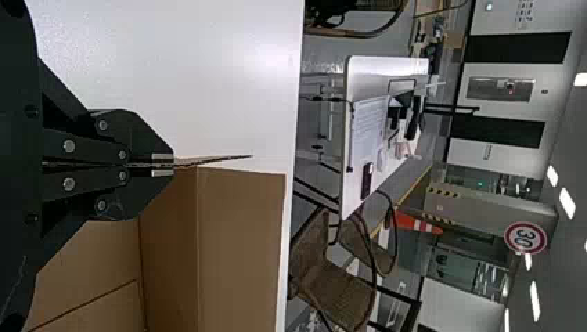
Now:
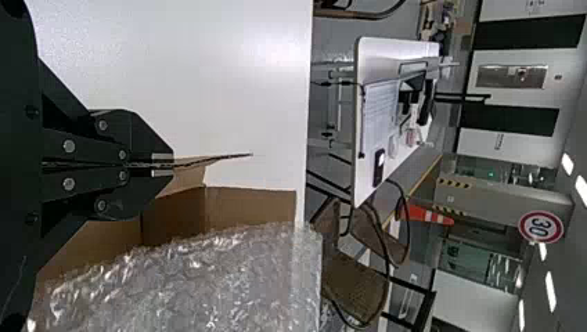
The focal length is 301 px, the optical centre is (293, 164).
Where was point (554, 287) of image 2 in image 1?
[538, 296]
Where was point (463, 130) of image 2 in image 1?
[453, 140]
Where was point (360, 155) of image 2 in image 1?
[348, 169]
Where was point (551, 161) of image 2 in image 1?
[537, 172]
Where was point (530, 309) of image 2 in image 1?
[515, 318]
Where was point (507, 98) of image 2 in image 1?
[495, 110]
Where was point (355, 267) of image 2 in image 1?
[342, 277]
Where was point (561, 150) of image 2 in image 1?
[547, 161]
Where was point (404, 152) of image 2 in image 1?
[393, 165]
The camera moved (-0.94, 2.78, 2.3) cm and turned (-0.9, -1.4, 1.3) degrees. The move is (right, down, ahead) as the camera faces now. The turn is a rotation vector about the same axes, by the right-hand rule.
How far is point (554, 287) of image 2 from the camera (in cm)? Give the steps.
Same point in image 1: (538, 296)
Lens distortion: small
Corrected for the turn = (538, 296) rotated by (0.9, 1.4, -1.3) degrees = (552, 287)
Shift in x = 552 - 554 = -2 px, too small to triangulate
Depth ≈ 602.0 cm
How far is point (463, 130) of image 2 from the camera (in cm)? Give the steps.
Same point in image 1: (453, 140)
Lens distortion: small
Corrected for the turn = (453, 140) rotated by (0.9, 1.4, -1.3) degrees = (462, 131)
Shift in x = 462 - 463 = -1 px, too small to triangulate
Depth ≈ 877.2 cm
